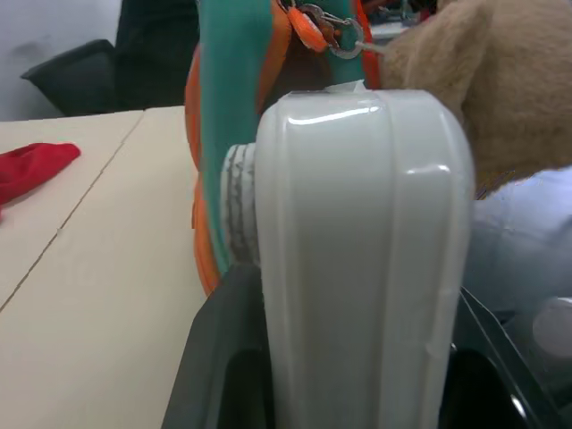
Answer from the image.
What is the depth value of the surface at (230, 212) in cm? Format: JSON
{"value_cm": 6.5}
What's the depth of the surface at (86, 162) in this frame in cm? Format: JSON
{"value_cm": 52.2}
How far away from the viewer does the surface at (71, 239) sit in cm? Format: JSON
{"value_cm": 38.1}
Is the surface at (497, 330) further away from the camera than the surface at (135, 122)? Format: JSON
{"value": false}
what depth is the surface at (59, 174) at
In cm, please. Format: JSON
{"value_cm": 49.8}
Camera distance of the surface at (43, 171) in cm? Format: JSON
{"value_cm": 47.2}
